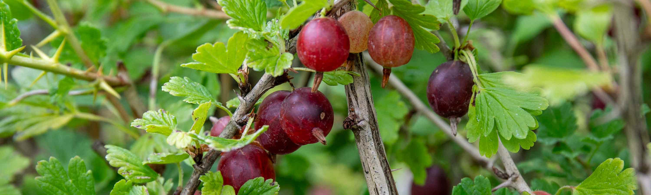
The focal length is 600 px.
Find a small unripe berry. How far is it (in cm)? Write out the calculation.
Position in the image: (356, 29)
Edge pixels: (353, 11), (361, 51)
Apparent size = √((361 - 353)² + (51 - 11)²) = 41 px
Actual size ≈ 1.3 cm
Depth = focal length · actual size / apparent size = 600 · 1.3 / 41 = 19.0 cm
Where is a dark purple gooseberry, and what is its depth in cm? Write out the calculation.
Position in the image: (322, 46)
Edge pixels: (314, 91), (327, 17)
Apparent size = √((327 - 314)² + (91 - 17)²) = 75 px
Actual size ≈ 2.2 cm
Depth = focal length · actual size / apparent size = 600 · 2.2 / 75 = 17.6 cm
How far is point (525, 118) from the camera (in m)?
0.206
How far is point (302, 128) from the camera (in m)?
0.184
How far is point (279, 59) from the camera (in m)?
0.177
